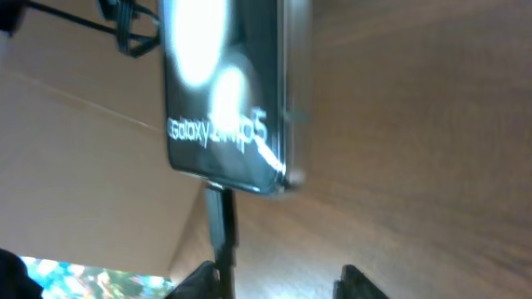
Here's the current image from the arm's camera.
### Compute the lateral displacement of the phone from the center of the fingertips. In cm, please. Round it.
Left 1 centimeter.

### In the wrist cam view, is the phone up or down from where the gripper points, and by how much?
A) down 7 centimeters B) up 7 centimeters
B) up 7 centimeters

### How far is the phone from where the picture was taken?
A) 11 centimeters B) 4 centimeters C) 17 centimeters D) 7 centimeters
D) 7 centimeters

